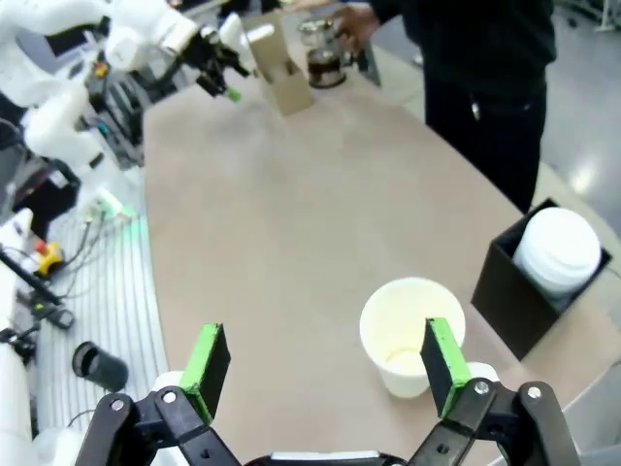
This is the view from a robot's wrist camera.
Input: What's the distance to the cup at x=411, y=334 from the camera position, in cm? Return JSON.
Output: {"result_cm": 39}
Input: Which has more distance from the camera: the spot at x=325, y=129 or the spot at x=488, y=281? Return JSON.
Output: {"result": "spot at x=325, y=129"}
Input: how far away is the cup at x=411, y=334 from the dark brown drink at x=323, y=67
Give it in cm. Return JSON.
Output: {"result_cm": 68}
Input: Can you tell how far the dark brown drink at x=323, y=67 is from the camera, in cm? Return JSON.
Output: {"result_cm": 80}
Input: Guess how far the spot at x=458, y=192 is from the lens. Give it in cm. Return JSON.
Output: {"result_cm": 56}
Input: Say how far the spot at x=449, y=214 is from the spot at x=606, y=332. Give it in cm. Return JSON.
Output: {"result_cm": 32}
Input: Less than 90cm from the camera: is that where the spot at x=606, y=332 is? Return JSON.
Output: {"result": true}
